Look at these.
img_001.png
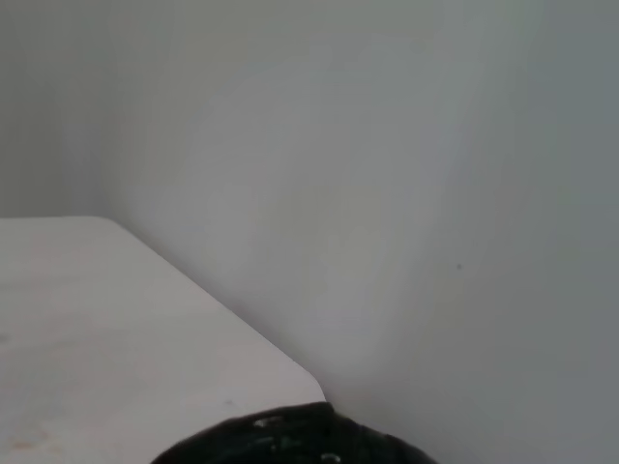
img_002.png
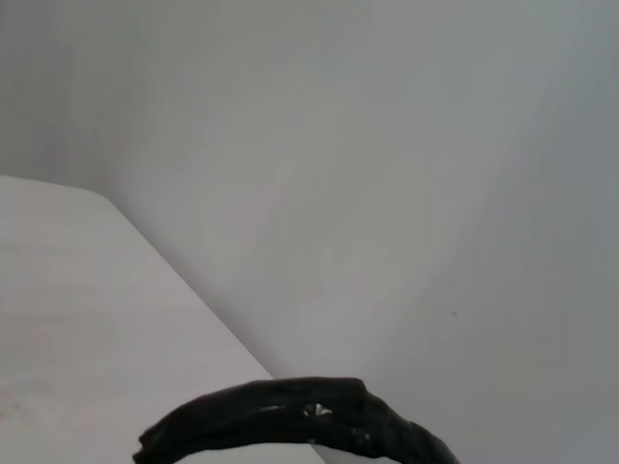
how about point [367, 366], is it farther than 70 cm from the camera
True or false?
False.
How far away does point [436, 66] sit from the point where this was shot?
46 cm.
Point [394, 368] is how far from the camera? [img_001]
48 cm.
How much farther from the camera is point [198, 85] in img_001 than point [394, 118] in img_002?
13 cm.
